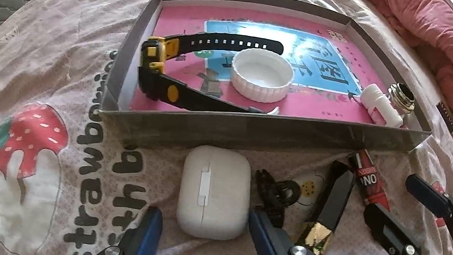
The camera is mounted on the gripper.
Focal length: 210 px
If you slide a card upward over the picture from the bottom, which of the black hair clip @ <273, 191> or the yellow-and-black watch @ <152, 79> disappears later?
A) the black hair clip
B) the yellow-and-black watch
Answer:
B)
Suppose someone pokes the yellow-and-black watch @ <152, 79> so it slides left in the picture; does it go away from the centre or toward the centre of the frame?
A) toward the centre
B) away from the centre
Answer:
B)
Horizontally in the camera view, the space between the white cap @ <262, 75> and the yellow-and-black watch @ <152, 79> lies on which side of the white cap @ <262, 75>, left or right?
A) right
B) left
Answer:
B)
